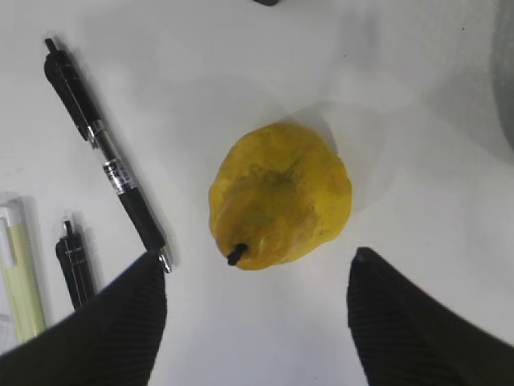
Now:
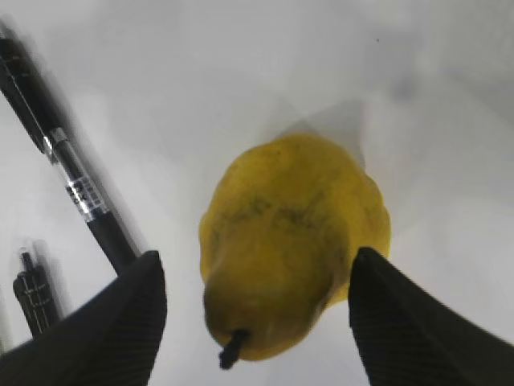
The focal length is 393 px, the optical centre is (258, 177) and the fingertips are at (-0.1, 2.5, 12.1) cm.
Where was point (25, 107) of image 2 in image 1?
[74, 103]
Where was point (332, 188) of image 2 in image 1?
[306, 156]
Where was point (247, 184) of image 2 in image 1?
[245, 156]
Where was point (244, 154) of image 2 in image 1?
[242, 138]
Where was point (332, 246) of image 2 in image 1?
[305, 195]
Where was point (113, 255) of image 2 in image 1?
[139, 222]
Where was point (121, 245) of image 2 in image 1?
[145, 215]
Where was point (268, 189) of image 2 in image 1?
[261, 158]
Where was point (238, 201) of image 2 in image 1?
[239, 167]
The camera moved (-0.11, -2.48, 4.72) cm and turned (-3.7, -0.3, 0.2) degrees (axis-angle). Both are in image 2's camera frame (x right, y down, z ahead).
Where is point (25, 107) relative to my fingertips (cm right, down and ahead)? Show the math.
In image 1: (74, 103)
Lens distortion: small
With the camera's turn undone = (74, 103) rotated by (3.7, 0.3, -0.2) degrees = (74, 77)
Parallax in x = 74 - 25 = 49 px
Pixels from centre = 74 - 258 = -184 px
Depth = (focal length * move right - pixels from centre * move ahead) / parallax = (393 * (-0.11) - (-184) * 4.72) / 49 = (-43.23 - (-868.48)) / 49 = 825.25 / 49 = 16.8 cm
Right of the camera = (x - centre x) * depth / focal length = (25 - 258) * 16.8 / 393 = -10.0 cm
Down from the camera = (y - centre y) * depth / focal length = (107 - 177) * 16.8 / 393 = -3.0 cm
Offset = (right, down, depth) - fingertips = (-10.0, -3.0, 16.8) - (-0.1, 2.5, 12.1) = (-9.9, -5.5, 4.7) cm
Is that point where the fingertips would close? no
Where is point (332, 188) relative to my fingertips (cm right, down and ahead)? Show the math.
In image 1: (306, 156)
Lens distortion: small
With the camera's turn undone = (306, 156) rotated by (3.7, 0.3, -0.2) degrees = (308, 130)
Parallax in y = 130 - 188 = -58 px
Pixels from centre = 130 - 177 = -47 px
Depth = (focal length * move down - pixels from centre * move ahead) / parallax = (393 * (-2.48) - (-47) * 4.72) / (-58) = (-974.64 - (-221.84)) / (-58) = -752.8 / (-58) = 13.0 cm
Right of the camera = (x - centre x) * depth / focal length = (332 - 258) * 13.0 / 393 = 2.4 cm
Down from the camera = (y - centre y) * depth / focal length = (188 - 177) * 13.0 / 393 = 0.4 cm
Offset = (right, down, depth) - fingertips = (2.4, 0.4, 13.0) - (-0.1, 2.5, 12.1) = (2.5, -2.1, 0.9) cm
Is that point where the fingertips would close? no
